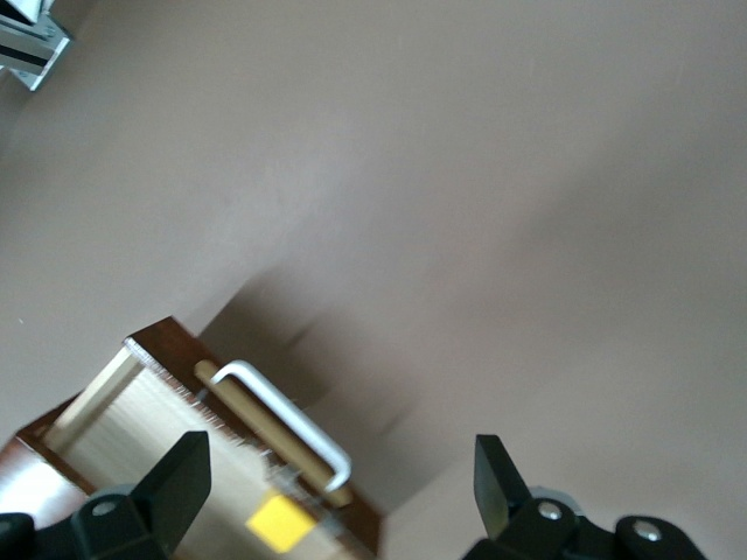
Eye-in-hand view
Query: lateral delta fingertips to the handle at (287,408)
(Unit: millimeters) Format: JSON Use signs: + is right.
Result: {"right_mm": -73}
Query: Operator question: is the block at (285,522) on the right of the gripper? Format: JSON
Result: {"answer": false}
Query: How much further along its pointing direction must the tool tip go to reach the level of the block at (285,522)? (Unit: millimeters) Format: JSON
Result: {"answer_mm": 257}
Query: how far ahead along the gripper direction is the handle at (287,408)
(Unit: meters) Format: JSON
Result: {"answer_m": 0.267}
